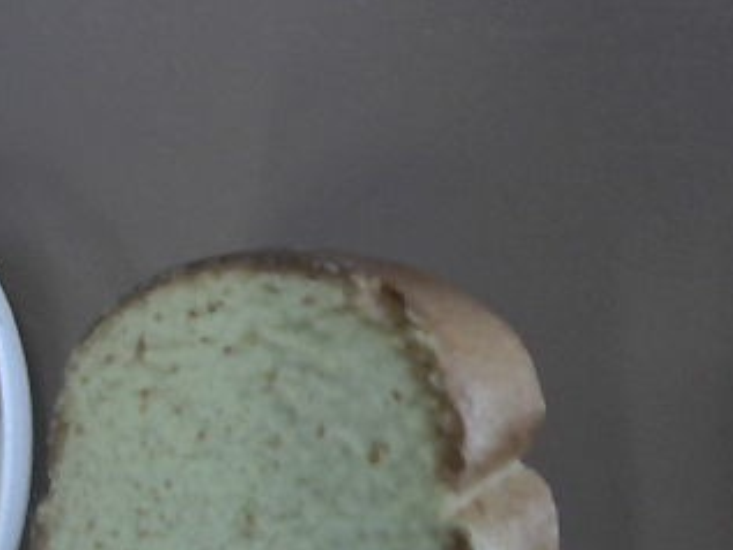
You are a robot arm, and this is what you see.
Q: Need the closer of the surface at [530, 197] and the surface at [456, 414] to the camera.
A: The surface at [456, 414].
Q: please estimate depth for the surface at [389, 255]
A: Roughly 30.7 cm.
Q: Find the distance between the surface at [641, 248] and the camera.
A: Roughly 27.1 cm.
Q: Is the gap between the camera and the surface at [708, 537] smaller than 30 cm? Write 1 for yes and 0 for no.
A: 1
Q: I want to know how far the surface at [324, 45] is from the camera.
A: Roughly 32.5 cm.
Q: Given 60 cm, is the surface at [49, 121] nearer the camera than that? Write 1 for yes and 0 for no.
A: 1
